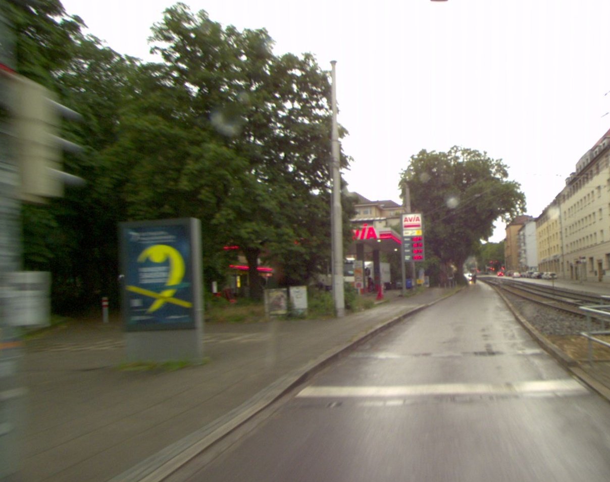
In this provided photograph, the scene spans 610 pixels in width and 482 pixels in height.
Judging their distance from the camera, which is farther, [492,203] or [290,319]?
[492,203]

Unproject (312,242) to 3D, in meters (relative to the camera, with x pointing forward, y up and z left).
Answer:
(20.71, -0.06, -0.53)

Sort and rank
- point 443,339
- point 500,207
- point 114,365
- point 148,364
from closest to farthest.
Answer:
point 148,364
point 114,365
point 443,339
point 500,207

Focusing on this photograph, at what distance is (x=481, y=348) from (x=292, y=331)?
20.2 feet

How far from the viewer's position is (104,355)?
11629 mm

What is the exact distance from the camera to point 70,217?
25081 mm

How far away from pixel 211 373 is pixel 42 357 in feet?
17.7

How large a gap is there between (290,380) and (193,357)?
7.21 ft

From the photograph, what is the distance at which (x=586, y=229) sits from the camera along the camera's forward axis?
200 ft

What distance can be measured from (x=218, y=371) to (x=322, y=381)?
197cm

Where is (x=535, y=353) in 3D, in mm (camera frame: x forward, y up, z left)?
(8738, -2365, -4848)

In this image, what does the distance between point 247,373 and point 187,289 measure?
182 cm

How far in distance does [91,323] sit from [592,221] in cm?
6253

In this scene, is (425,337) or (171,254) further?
(425,337)

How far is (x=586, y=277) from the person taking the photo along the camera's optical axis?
2489 inches

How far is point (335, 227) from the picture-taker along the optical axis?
2239 centimetres

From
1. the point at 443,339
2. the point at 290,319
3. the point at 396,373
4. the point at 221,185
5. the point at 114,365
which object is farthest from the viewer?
the point at 221,185

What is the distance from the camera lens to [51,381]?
8931 mm

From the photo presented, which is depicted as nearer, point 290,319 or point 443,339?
point 443,339

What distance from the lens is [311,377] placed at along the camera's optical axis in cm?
746

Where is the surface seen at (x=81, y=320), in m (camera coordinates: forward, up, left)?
(22.31, -3.49, 9.01)

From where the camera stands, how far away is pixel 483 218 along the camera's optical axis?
189ft

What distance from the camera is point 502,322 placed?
589 inches
